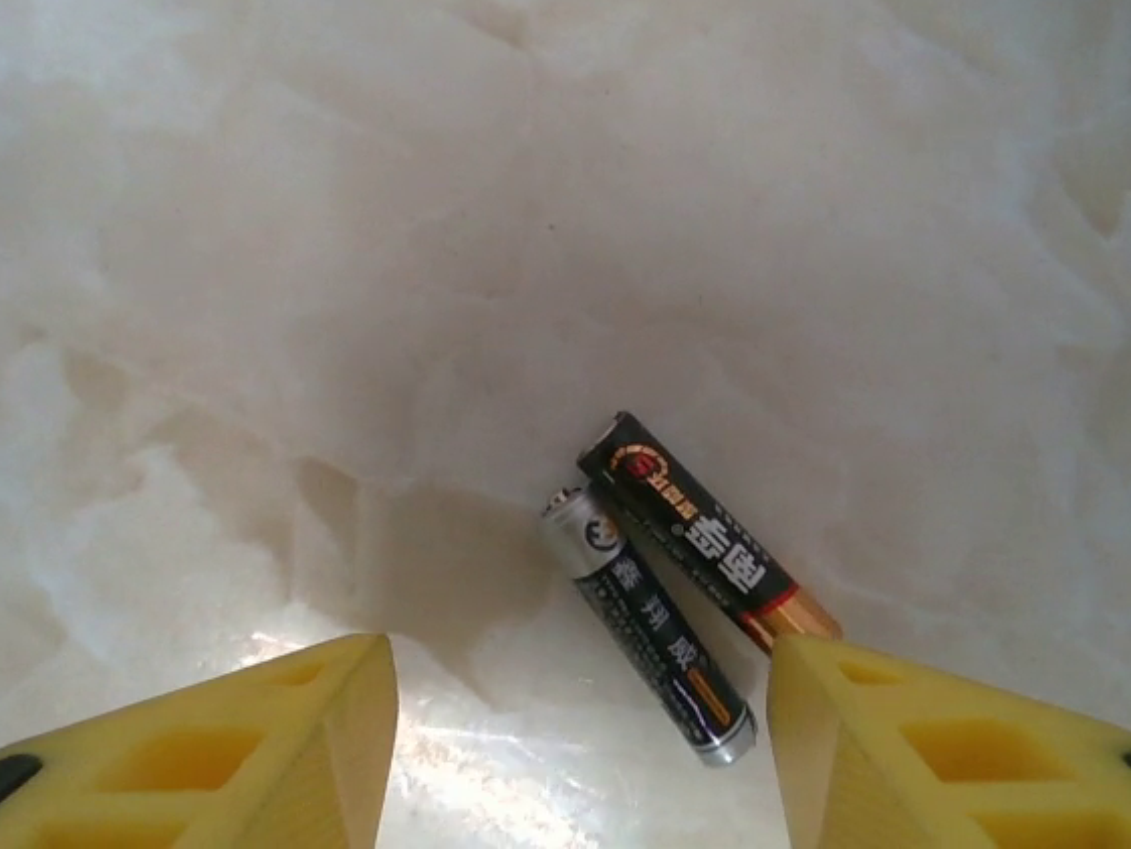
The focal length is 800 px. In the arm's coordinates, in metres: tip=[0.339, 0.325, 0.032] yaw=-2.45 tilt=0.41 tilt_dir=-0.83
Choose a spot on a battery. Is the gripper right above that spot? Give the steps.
Battery: at (625, 595)
Going straight down, the gripper lands at: (585, 612)
Gap right in the picture ≈ 0.006 m
Gap up in the picture ≈ 0.006 m
Picture right, in the arm's axes = (cos(yaw), sin(yaw)) = (cos(-2.45), sin(-2.45)) = (-0.770, -0.638)
Picture up, in the arm's axes = (-sin(yaw), cos(yaw)) = (0.638, -0.770)
Move = gap right * picture right + gap up * picture up = 0.006 * (-0.770, -0.638) + 0.006 * (0.638, -0.770) = (-0.001, -0.008) m
New position = tip + move = (0.339, 0.325) + (-0.001, -0.008) = (0.338, 0.317) m
Distance to move = sqrt((-0.001)^2 + (-0.008)^2) = 0.008 m
Lined up (within 0.02 m)? 0.008 < 0.02, so yes
